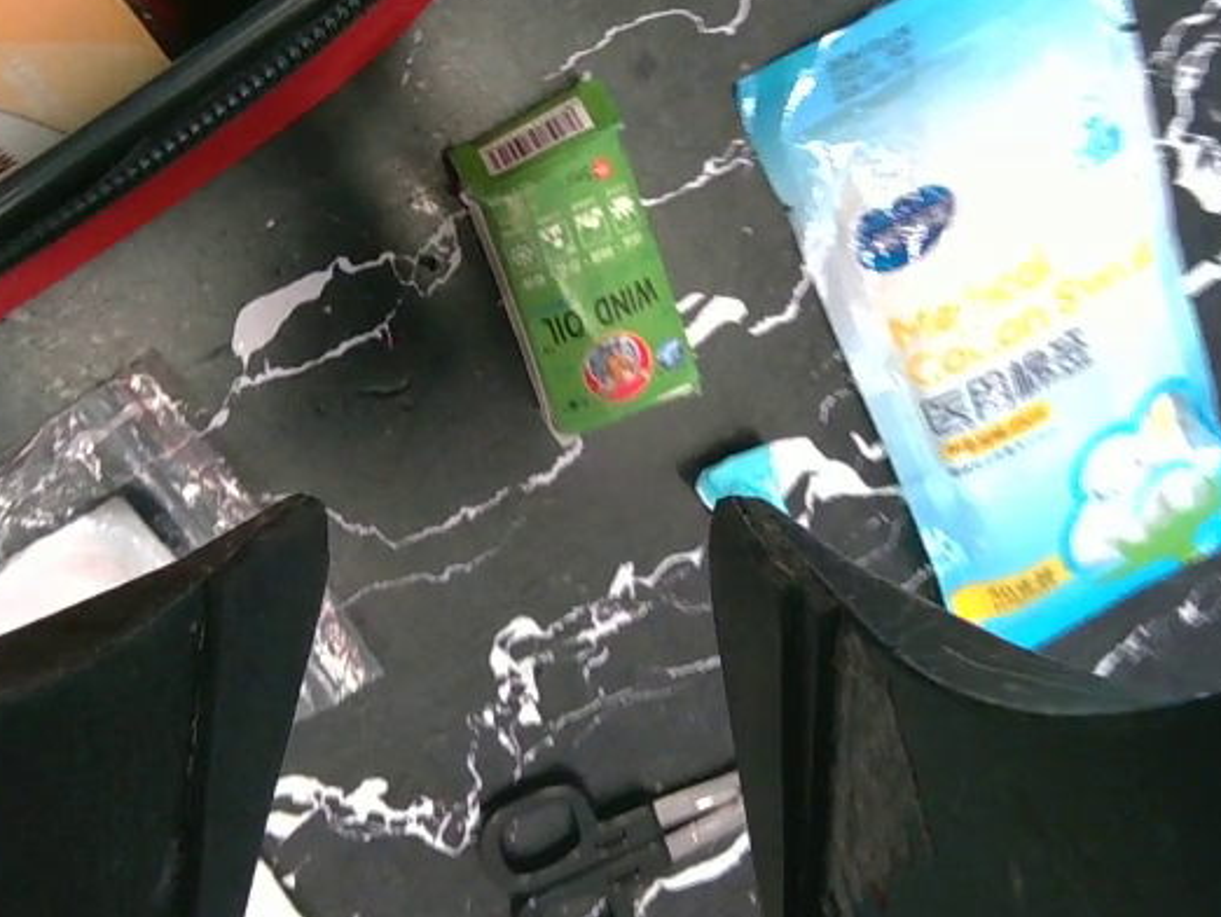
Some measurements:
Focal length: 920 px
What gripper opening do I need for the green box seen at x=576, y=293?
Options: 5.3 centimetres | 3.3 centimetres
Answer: 3.3 centimetres
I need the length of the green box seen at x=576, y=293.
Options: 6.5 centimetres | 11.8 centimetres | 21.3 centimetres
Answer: 6.5 centimetres
